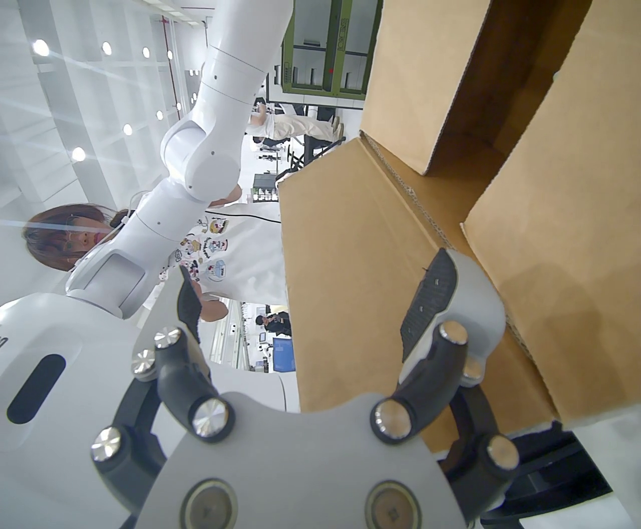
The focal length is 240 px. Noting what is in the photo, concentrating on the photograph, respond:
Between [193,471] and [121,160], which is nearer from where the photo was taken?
[193,471]

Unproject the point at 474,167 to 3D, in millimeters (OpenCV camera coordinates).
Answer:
(166, -87, 229)

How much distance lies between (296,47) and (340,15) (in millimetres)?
323

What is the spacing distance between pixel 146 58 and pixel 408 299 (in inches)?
292.06

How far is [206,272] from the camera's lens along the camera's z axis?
73.6 centimetres

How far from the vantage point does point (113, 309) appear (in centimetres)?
38.4

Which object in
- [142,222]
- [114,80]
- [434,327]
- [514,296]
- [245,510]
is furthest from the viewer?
[114,80]

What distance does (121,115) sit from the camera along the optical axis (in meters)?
4.512

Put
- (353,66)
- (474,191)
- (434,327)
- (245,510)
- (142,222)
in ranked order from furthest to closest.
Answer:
1. (353,66)
2. (142,222)
3. (474,191)
4. (434,327)
5. (245,510)

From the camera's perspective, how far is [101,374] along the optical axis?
0.247 meters

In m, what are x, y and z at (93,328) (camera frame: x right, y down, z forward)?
(-0.258, 0.088, 0.276)

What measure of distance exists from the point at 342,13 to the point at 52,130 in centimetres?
459.6

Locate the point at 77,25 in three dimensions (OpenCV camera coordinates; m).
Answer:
(-3.747, -3.733, 3.354)

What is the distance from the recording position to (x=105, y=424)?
0.221 m

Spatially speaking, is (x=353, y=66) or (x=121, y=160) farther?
(x=121, y=160)

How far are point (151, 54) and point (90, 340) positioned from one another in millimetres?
7414

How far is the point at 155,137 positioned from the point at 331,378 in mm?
7034

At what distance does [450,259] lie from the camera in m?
0.089

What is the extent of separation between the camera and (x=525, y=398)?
0.096 m

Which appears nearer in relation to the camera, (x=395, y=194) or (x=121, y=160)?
(x=395, y=194)

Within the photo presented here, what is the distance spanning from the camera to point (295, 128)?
2503 millimetres

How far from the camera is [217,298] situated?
2.592 ft

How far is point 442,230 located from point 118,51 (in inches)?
265.82
